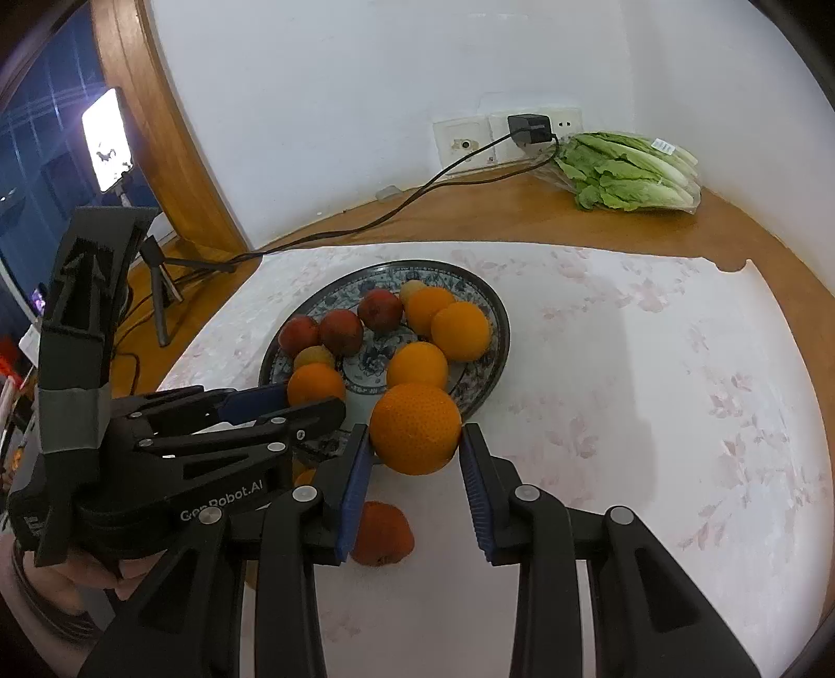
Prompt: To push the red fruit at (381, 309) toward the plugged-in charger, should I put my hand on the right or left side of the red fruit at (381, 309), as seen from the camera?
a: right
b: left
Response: b: left

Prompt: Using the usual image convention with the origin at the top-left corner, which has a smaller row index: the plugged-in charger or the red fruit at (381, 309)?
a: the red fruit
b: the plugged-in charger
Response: b: the plugged-in charger

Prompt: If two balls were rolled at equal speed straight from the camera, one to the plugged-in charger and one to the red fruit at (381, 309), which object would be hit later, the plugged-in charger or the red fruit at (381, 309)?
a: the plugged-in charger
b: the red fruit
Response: a: the plugged-in charger

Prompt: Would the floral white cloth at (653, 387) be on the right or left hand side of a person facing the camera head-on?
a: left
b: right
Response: a: left

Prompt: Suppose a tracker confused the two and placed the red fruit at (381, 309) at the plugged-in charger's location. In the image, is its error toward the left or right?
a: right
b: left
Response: a: right

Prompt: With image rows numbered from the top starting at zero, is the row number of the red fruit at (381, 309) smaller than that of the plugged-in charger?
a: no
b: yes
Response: a: no

